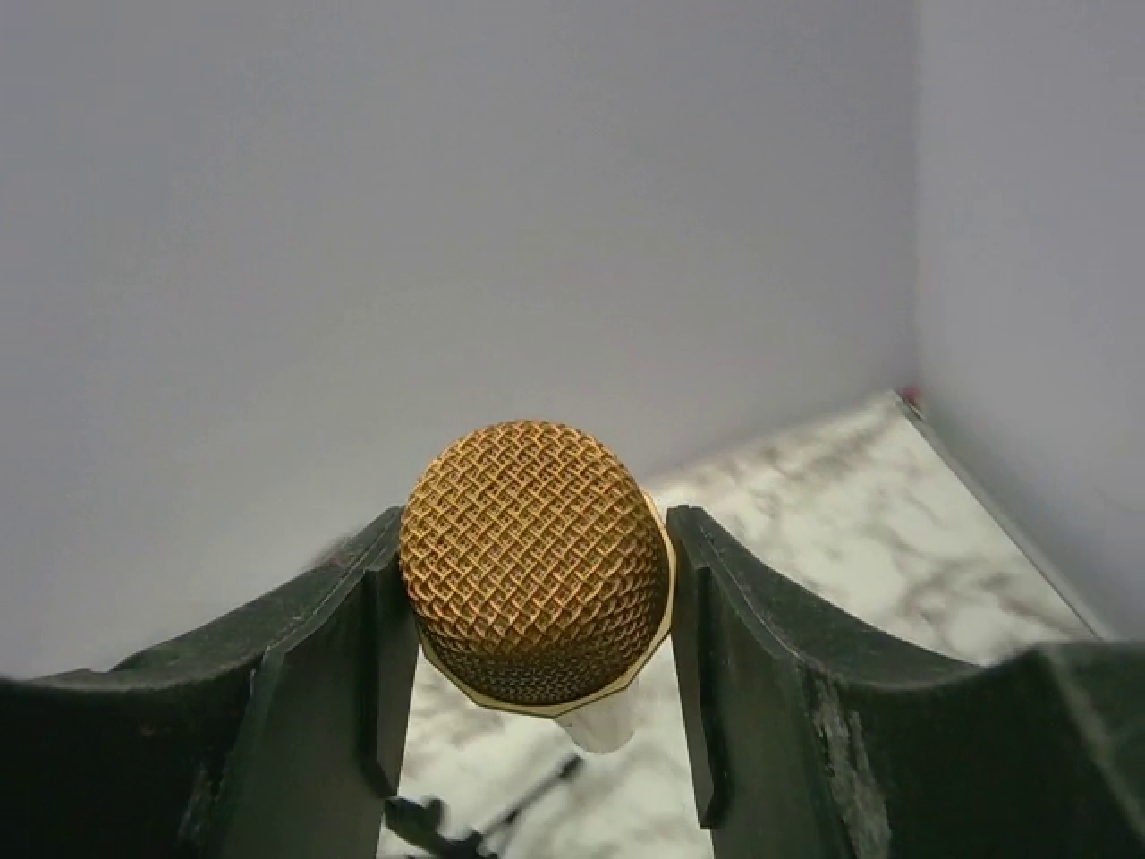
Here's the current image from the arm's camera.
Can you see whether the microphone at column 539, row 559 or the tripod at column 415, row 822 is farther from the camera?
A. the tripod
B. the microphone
A
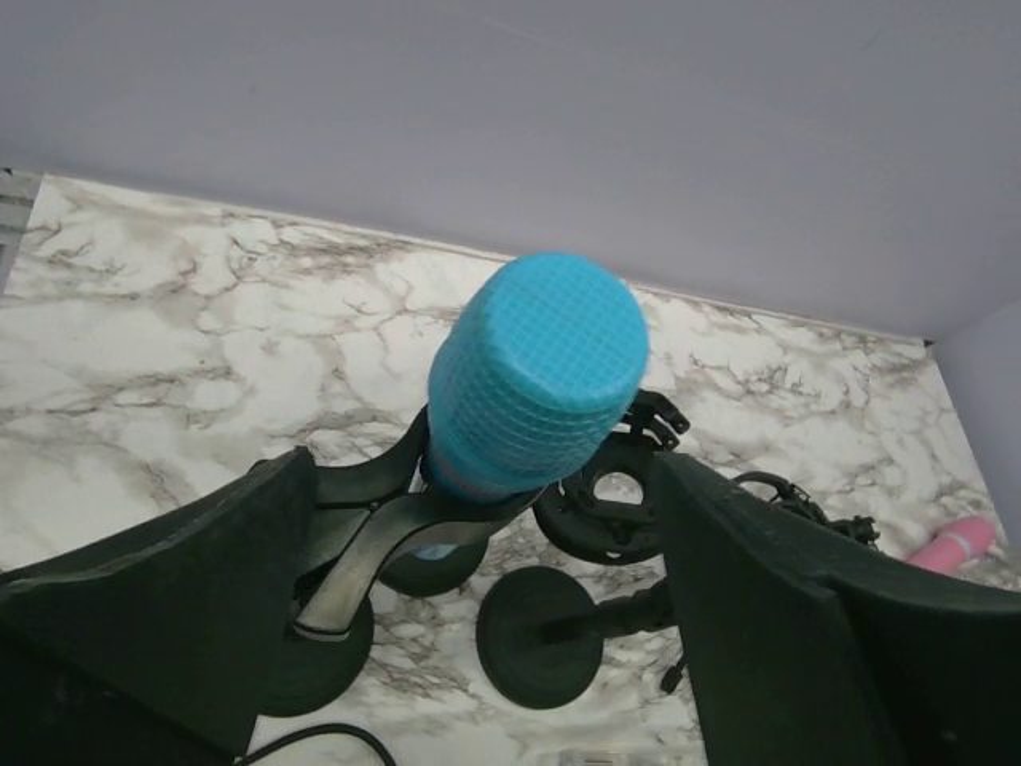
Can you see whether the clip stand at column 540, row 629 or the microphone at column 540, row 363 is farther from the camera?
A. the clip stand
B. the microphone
A
